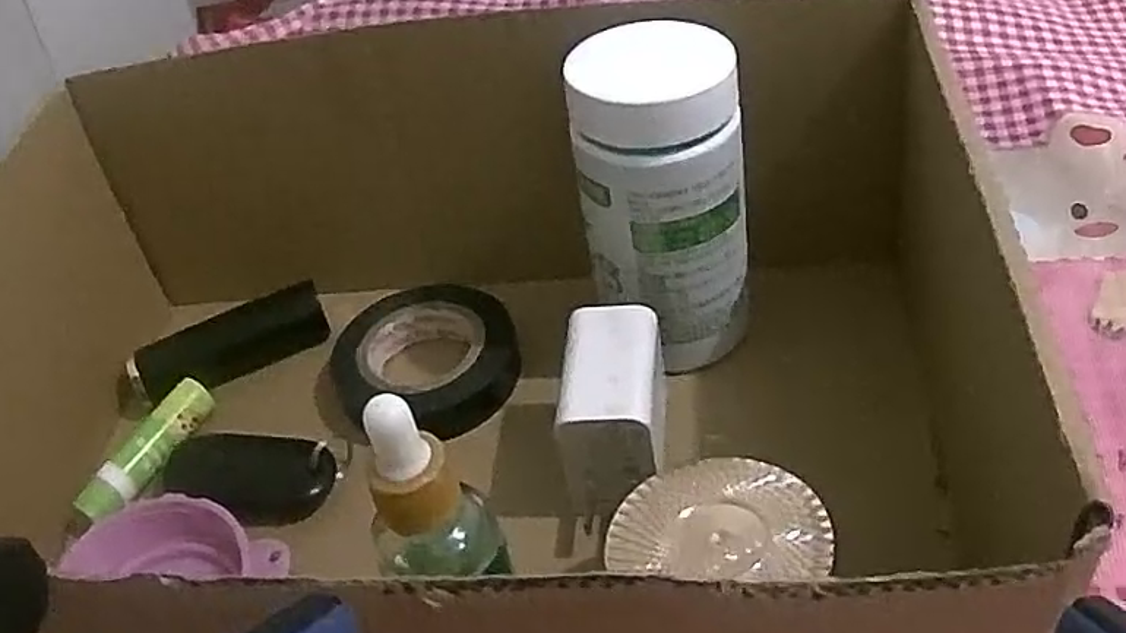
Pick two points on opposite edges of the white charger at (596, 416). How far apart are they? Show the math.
Real size ≈ 3.0 cm
Edge pixels: (556, 416), (661, 416)
Size in the image = 661 - 556 = 105 px
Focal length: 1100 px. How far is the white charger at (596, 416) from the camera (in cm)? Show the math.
Distance = focal length * real size / size in the image = 1100 * 3.0 / 105 = 31.4 cm
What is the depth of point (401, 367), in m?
0.388
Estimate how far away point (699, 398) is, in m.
0.374
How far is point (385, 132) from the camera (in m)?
0.379
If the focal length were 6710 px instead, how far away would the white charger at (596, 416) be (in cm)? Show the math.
Distance = focal length * real size / size in the image = 6710 * 3.0 / 105 = 191.7 cm
